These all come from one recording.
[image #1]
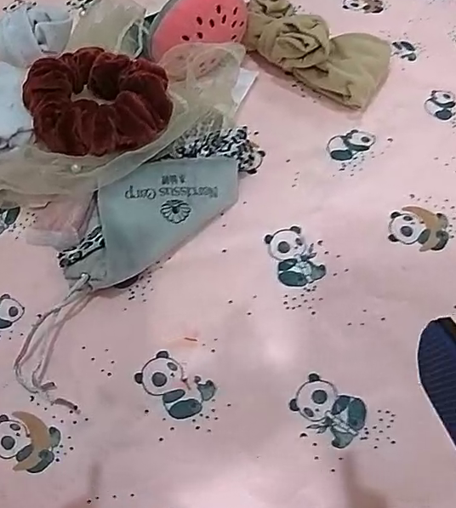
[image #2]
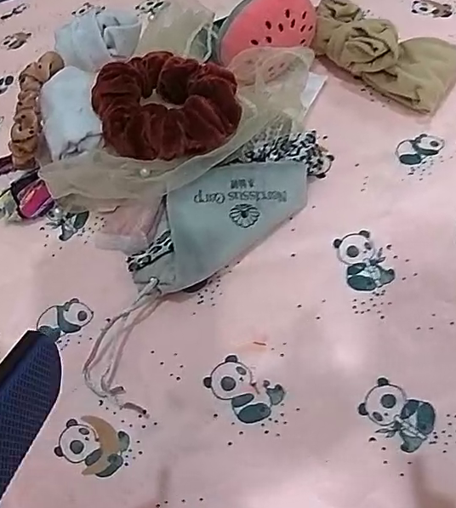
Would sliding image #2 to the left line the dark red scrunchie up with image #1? yes
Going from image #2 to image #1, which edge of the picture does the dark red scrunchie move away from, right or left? right
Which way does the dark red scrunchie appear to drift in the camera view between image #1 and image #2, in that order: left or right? right
